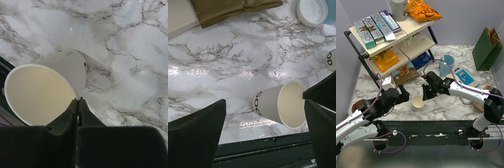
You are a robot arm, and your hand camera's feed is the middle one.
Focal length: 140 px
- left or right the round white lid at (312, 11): Right
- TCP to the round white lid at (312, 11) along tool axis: 35 cm
